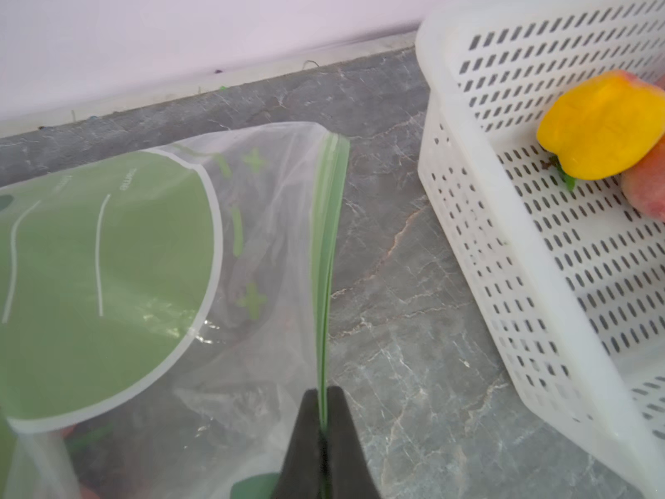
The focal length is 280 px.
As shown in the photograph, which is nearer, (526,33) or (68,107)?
(526,33)

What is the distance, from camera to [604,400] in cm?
10.7

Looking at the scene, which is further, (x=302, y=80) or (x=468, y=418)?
(x=302, y=80)

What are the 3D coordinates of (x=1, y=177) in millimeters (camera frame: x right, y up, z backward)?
(-264, 54, -206)

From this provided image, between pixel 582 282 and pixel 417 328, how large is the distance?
140mm

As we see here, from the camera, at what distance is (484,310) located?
0.208 metres

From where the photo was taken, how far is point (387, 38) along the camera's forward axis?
31.2cm

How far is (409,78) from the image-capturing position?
0.286 m

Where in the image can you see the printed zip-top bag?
[94, 276]

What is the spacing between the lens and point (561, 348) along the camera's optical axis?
115 millimetres

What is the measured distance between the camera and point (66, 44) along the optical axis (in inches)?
8.51

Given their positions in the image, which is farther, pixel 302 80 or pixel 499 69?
pixel 302 80

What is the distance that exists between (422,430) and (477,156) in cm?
16.5

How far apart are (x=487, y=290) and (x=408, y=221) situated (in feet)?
0.249

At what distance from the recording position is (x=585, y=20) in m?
0.202

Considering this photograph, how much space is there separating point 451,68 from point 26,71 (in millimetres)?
341

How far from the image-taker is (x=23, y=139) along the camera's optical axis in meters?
0.217

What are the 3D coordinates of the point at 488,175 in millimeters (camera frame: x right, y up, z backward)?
(71, 32, -132)
